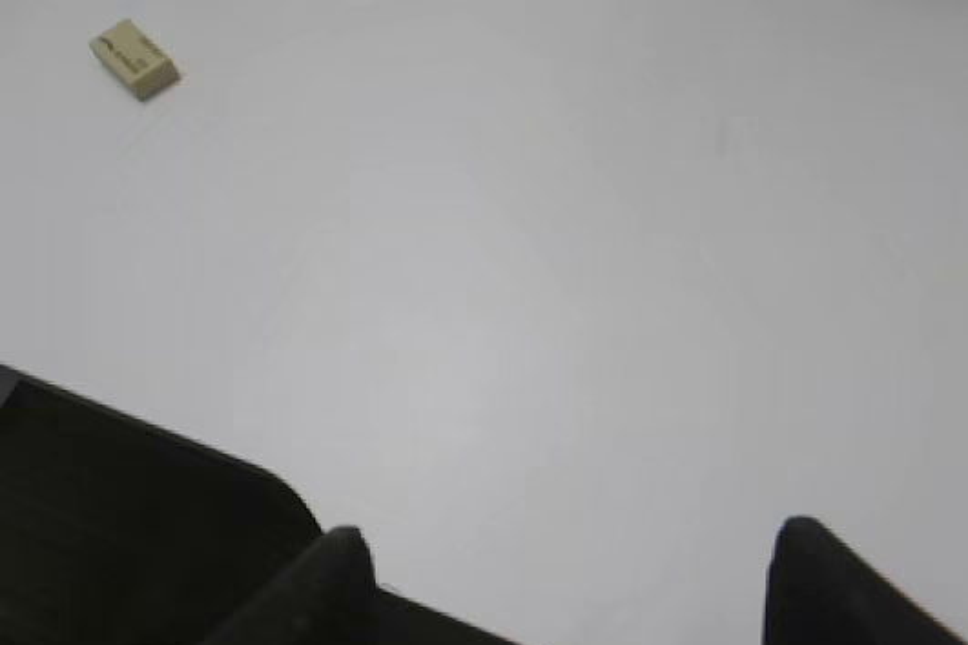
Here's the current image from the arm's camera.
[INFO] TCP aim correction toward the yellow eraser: 18.5 cm to the left, 4.9 cm up
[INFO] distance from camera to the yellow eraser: 38.6 cm
